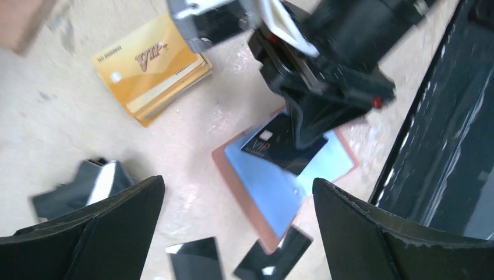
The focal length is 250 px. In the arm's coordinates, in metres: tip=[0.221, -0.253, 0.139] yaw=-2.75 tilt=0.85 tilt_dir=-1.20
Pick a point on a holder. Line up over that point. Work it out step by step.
Holder: at (274, 190)
Spot straight below the gripper: (238, 169)
Offset right in the image ≈ 0.034 m
Offset up in the image ≈ -0.022 m
Image right, in the arm's axes = (cos(yaw), sin(yaw)) = (cos(-2.75), sin(-2.75)) = (-0.924, -0.382)
Image up, in the arm's axes = (-sin(yaw), cos(yaw)) = (0.382, -0.924)
Move = offset right × image right + offset up × image up = 0.034 × (-0.924, -0.382) + (-0.022) × (0.382, -0.924) = (-0.040, 0.007) m
New position = tip + move = (0.221, -0.253) + (-0.040, 0.007) = (0.181, -0.246) m
Distance to move = √((-0.040)² + 0.007²) = 0.041 m
Lined up before moving (within 0.02 m)? 0.041 ≥ 0.02, so no
